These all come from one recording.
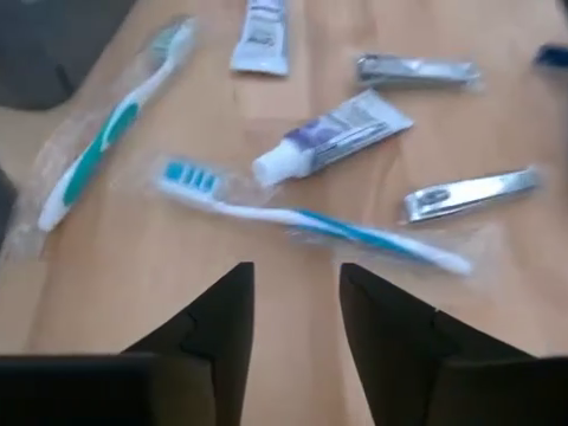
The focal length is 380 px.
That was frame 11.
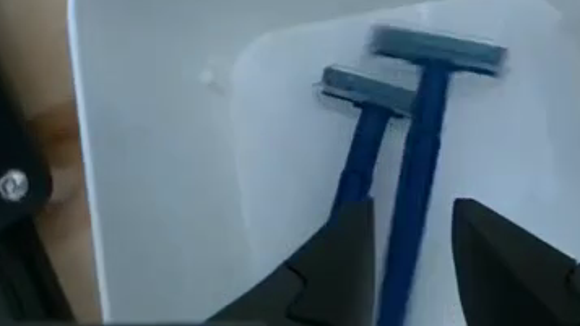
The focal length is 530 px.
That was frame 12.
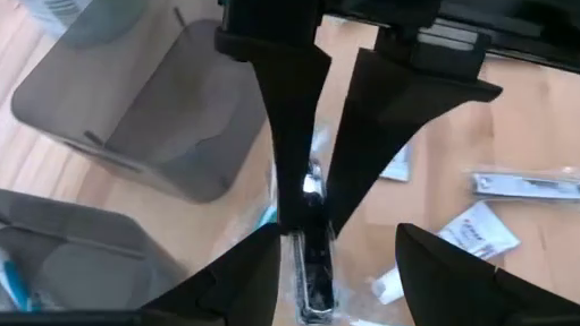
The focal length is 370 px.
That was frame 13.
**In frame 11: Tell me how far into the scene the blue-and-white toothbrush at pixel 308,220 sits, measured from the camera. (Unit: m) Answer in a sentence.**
From where the picture was taken, the blue-and-white toothbrush at pixel 308,220 is about 0.187 m away.

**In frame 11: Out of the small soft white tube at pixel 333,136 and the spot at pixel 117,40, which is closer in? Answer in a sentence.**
The nearer to the camera, of the small soft white tube at pixel 333,136 and the spot at pixel 117,40, is the small soft white tube at pixel 333,136.

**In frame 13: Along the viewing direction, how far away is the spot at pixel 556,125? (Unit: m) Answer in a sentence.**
The spot at pixel 556,125 is at a depth of 0.272 m.

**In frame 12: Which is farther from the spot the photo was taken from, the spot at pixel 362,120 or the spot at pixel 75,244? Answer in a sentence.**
Of the spot at pixel 362,120 and the spot at pixel 75,244, the one sitting further away is the spot at pixel 75,244.

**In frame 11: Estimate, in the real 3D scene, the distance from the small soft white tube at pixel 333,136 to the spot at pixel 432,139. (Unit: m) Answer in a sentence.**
The direct distance between the small soft white tube at pixel 333,136 and the spot at pixel 432,139 works out to 0.066 m.

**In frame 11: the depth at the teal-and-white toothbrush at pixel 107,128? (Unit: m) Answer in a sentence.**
The camera sees the teal-and-white toothbrush at pixel 107,128 at a depth of 0.208 m.

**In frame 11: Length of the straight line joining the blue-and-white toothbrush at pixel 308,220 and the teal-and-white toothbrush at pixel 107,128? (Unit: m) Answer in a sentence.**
The distance separating the blue-and-white toothbrush at pixel 308,220 and the teal-and-white toothbrush at pixel 107,128 is roughly 0.123 m.

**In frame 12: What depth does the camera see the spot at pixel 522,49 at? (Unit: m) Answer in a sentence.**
The z-distance from the camera to the spot at pixel 522,49 is 0.174 m.

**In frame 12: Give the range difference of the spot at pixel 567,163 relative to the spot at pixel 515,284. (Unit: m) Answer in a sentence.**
Seen from the camera, the spot at pixel 567,163 lies further off than the spot at pixel 515,284 by about 0.103 m.

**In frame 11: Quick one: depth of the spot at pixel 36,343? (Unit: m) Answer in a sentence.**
The distance between the lens and the spot at pixel 36,343 is 0.159 m.

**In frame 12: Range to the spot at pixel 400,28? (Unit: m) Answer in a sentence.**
The z-distance from the camera to the spot at pixel 400,28 is 0.181 m.

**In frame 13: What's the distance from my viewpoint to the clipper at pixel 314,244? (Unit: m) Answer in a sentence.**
The picture puts the clipper at pixel 314,244 at a depth of 0.126 m.

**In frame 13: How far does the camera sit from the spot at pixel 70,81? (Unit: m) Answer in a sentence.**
The spot at pixel 70,81 has a depth from the camera of 0.275 m.

